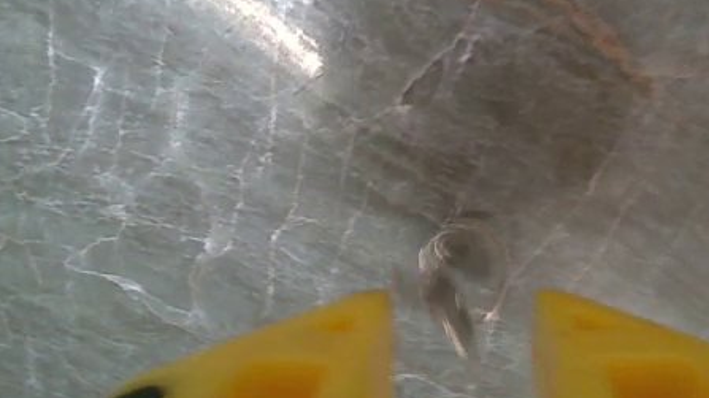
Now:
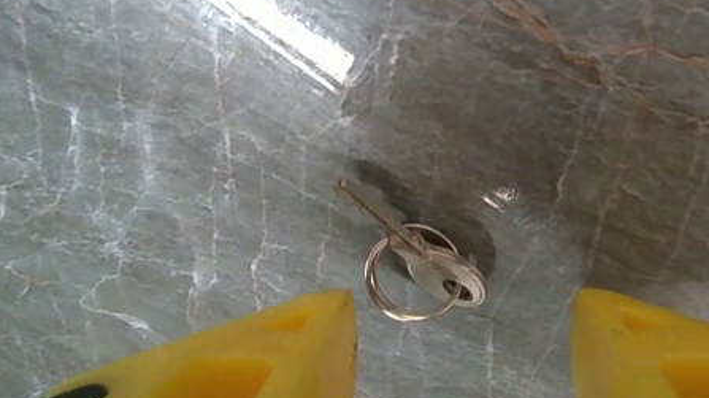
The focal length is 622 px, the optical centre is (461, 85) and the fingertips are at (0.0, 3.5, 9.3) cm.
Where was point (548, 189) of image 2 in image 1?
[581, 184]
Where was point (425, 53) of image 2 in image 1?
[497, 55]
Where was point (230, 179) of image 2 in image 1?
[268, 153]
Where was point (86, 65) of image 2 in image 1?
[125, 26]
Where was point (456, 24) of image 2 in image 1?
[532, 33]
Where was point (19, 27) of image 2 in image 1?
out of view
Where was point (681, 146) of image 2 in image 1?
[703, 157]
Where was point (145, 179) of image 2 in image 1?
[170, 146]
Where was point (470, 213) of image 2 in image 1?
[505, 200]
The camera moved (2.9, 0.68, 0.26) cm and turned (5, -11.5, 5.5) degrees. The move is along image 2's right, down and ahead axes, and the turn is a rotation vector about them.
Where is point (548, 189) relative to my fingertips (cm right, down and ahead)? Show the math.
In image 1: (581, 184)
Lens distortion: small
With the camera's turn undone = (581, 184) rotated by (-5, 11.5, -5.5) degrees = (734, 230)
Disparity in x = 734 - 548 = 186 px
Pixels from centre = 734 - 461 = 273 px
Depth = (focal length * move right - pixels from centre * move ahead) / disparity = (622 * 2.9 - 273 * 0.26) / 186 = (1803.8 - 70.98) / 186 = 1732.82 / 186 = 9.3 cm
Right of the camera = (x - centre x) * depth / focal length = (548 - 461) * 9.3 / 622 = 1.3 cm
Down from the camera = (y - centre y) * depth / focal length = (189 - 85) * 9.3 / 622 = 1.6 cm
Offset = (right, down, depth) - fingertips = (1.3, 1.6, 9.3) - (0.0, 3.5, 9.3) = (1.3, -1.9, 0.0) cm
Would the fingertips close on that exact spot? maybe
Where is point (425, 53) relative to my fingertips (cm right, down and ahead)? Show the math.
In image 1: (497, 55)
Lens distortion: small
With the camera's turn undone = (497, 55) rotated by (-5, 11.5, -5.5) degrees = (625, 100)
Disparity in x = 625 - 425 = 200 px
Pixels from centre = 625 - 461 = 164 px
Depth = (focal length * move right - pixels from centre * move ahead) / disparity = (622 * 2.9 - 164 * 0.26) / 200 = (1803.8 - 42.64) / 200 = 1761.16 / 200 = 8.8 cm
Right of the camera = (x - centre x) * depth / focal length = (425 - 461) * 8.8 / 622 = -0.5 cm
Down from the camera = (y - centre y) * depth / focal length = (53 - 85) * 8.8 / 622 = -0.5 cm
Offset = (right, down, depth) - fingertips = (-0.5, -0.5, 8.8) - (0.0, 3.5, 9.3) = (-0.5, -4.0, -0.5) cm
Would the fingertips close on that exact spot? no
